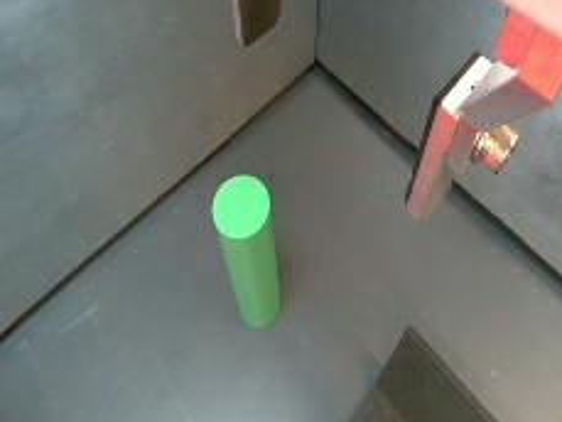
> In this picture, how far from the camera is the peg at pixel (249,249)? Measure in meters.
~0.216 m
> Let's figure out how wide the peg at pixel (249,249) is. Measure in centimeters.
~3.0 cm
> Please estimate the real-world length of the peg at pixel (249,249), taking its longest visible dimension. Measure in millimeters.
~101 mm
